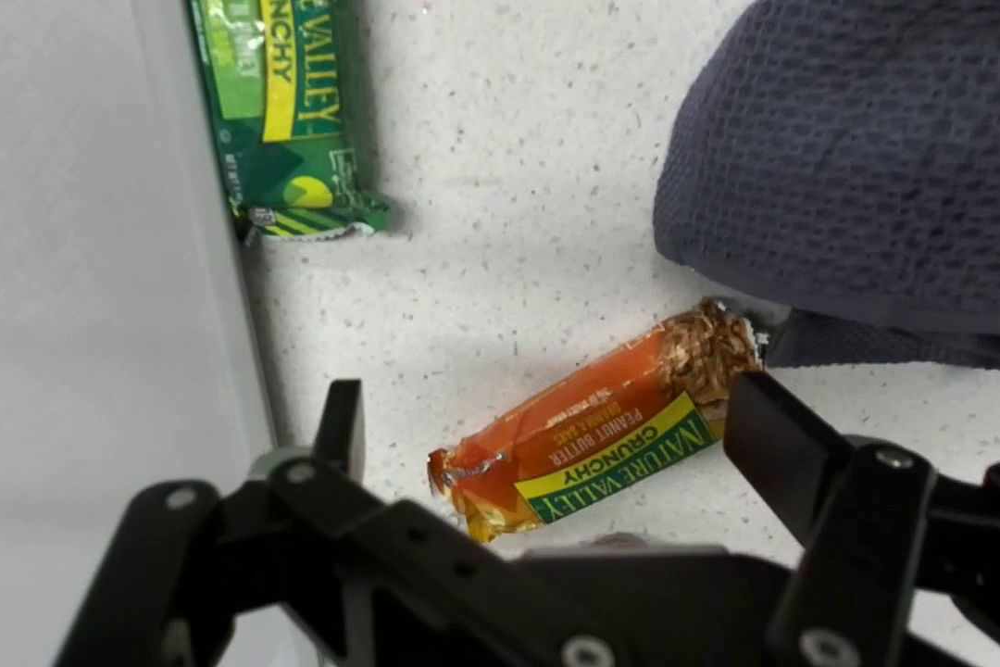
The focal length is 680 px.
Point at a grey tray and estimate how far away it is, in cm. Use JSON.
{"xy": [23, 279], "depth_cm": 23.0}
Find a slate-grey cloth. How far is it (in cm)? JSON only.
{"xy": [839, 176], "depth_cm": 17.0}
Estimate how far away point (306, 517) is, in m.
0.099
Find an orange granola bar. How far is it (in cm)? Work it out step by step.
Position in the image: (590, 421)
Edges: (457, 513), (757, 343)
Apparent size = sqrt((757 - 457)^2 + (513 - 343)^2) = 345 px
Real size: about 11.8 cm
Distance from the camera = focal length * real size / apparent size = 680 * 11.8 / 345 = 23.3 cm
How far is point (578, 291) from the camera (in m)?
0.236
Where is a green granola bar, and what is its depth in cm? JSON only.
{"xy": [293, 119], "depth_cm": 18.7}
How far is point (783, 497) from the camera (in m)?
0.135
